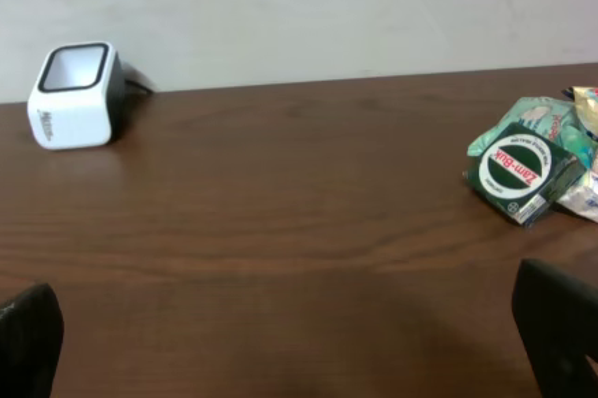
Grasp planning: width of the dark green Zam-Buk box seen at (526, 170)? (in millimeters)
63
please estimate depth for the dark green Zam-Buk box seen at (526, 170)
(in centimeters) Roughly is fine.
34
